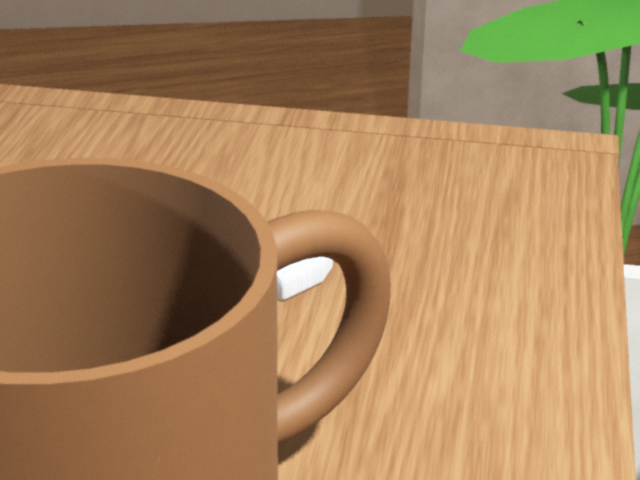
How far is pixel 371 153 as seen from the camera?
44.7cm

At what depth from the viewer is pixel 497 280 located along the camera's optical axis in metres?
0.381

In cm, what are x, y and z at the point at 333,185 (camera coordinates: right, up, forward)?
(0.4, 1.7, 42.7)

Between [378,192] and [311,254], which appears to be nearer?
[311,254]

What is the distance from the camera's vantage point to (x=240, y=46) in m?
3.480

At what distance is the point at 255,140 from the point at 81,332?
6.73 inches

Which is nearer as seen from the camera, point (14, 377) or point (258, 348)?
point (14, 377)

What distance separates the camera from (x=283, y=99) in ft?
10.522

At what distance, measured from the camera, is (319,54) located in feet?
11.294

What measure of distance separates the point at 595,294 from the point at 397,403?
0.250ft

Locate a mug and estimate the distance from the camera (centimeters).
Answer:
(152, 290), 28.7 centimeters

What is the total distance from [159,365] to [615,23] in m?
0.399

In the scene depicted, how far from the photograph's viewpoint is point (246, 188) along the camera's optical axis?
0.425 metres

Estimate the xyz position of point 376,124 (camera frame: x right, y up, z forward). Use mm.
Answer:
(19, 40, 464)

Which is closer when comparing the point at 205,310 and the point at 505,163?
the point at 205,310

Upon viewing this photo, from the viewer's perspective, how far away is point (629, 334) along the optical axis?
463 mm

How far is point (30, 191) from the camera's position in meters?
0.274

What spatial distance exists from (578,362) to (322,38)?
3.235m
